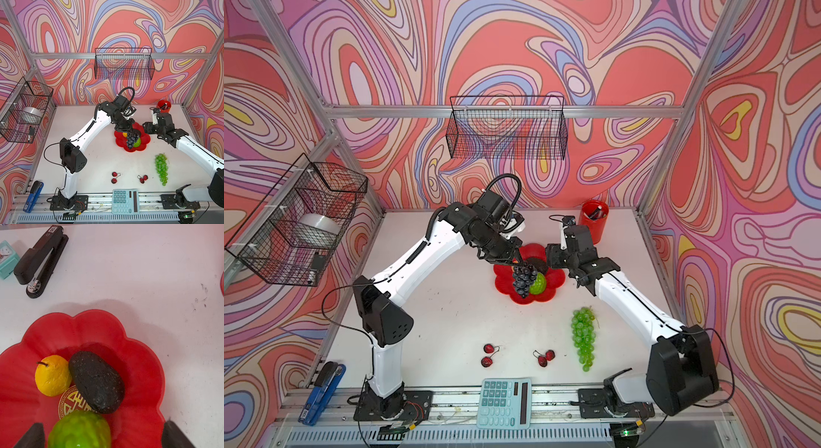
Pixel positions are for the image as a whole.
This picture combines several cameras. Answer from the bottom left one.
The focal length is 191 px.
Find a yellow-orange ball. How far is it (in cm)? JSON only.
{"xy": [52, 375], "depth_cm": 25.4}
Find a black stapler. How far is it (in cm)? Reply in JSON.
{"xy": [41, 262], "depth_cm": 36.5}
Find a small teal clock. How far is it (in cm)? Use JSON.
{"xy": [1, 260], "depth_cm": 40.5}
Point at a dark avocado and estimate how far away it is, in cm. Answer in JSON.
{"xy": [96, 381], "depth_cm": 23.3}
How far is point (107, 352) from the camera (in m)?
0.288
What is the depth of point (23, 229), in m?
0.476
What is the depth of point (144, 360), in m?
0.243
